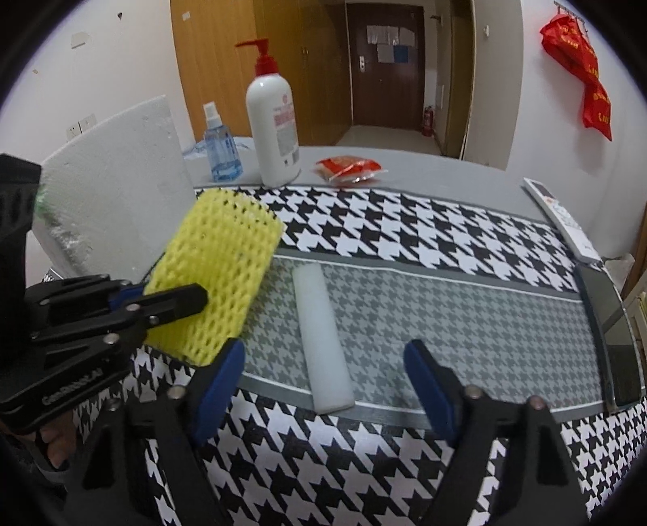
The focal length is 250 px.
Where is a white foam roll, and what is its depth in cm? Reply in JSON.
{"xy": [331, 386], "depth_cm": 12.4}
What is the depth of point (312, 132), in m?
1.818
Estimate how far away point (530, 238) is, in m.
0.207
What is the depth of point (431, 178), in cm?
30.0
